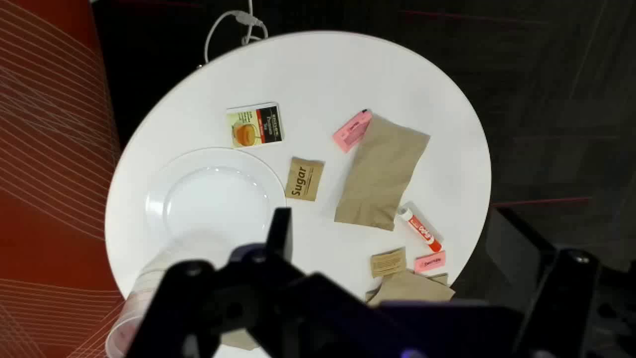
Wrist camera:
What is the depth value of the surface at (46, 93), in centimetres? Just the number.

62.2

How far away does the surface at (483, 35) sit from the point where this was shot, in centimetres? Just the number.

131.0

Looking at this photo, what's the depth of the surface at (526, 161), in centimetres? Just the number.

163.4

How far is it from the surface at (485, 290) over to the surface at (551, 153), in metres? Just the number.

0.836

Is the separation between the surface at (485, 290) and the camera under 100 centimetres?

no

